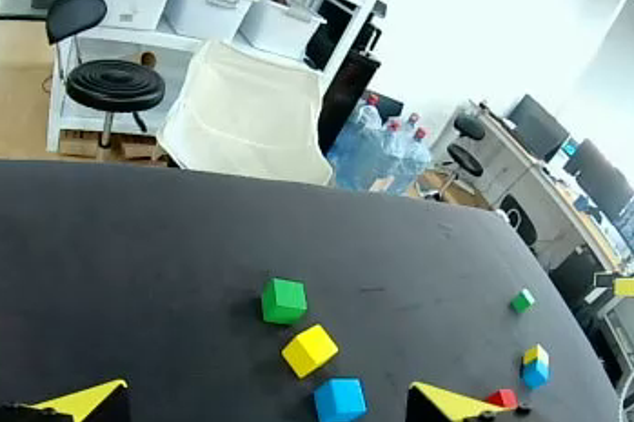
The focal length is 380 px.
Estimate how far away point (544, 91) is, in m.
2.671
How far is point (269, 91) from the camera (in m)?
1.309
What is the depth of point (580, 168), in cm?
220.9
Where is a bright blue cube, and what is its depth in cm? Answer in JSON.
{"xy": [533, 371], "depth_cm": 43.5}
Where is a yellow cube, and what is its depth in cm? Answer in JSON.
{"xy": [311, 348], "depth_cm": 31.2}
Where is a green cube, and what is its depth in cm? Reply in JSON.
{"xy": [282, 302], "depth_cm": 33.4}
